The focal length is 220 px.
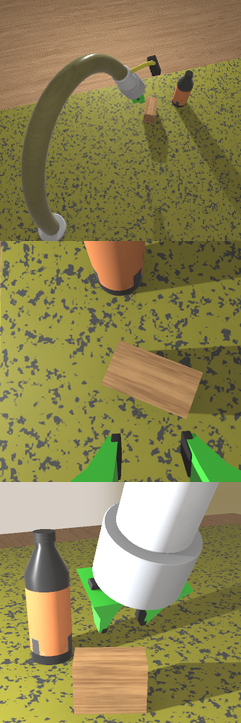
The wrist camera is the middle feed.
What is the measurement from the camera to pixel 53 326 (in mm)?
288

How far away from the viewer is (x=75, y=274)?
296 mm

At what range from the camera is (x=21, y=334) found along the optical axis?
28.9cm

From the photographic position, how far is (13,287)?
29.9 cm

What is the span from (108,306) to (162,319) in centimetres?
7.2

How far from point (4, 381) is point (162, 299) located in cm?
22.5

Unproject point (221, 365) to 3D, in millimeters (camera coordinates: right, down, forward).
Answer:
(125, 5, 266)

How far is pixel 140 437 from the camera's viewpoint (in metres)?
0.261

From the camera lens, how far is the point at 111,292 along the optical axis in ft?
0.927

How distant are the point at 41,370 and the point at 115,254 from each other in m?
0.165

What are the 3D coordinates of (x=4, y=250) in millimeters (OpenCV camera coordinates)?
(-157, -151, 308)

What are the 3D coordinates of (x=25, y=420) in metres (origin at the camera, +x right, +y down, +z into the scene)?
(-0.114, 0.071, 0.273)

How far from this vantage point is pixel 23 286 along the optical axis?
0.978 ft

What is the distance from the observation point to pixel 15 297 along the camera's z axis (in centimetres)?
29.7

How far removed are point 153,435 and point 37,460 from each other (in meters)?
0.140

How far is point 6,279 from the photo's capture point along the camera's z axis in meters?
0.301
